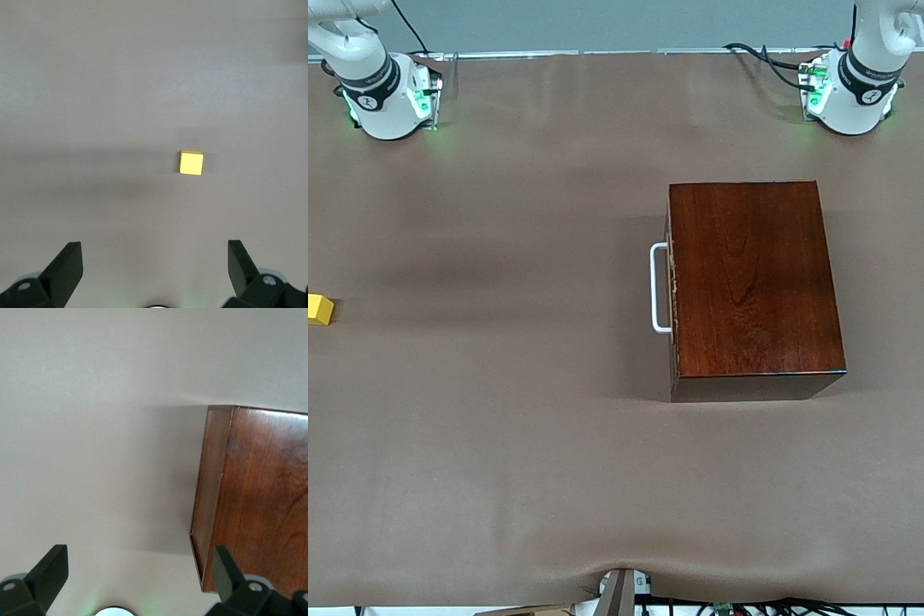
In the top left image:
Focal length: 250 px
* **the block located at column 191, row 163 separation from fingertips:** 42.4 cm
